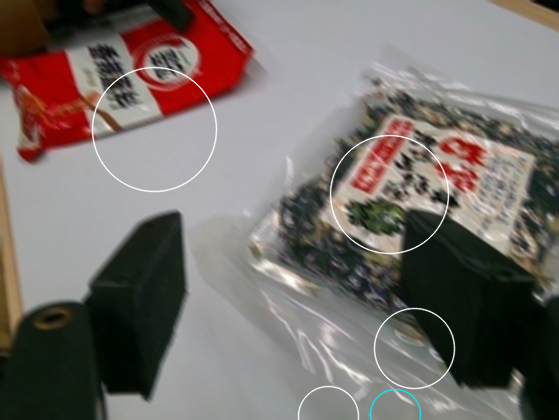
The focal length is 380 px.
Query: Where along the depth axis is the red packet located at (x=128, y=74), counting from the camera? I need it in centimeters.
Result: around 35 centimetres
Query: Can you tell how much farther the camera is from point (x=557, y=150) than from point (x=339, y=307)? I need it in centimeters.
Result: around 5 centimetres
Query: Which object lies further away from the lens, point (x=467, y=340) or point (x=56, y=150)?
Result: point (x=56, y=150)
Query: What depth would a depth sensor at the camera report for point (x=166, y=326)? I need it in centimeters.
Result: around 8 centimetres
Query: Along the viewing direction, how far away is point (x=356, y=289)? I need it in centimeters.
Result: around 21 centimetres
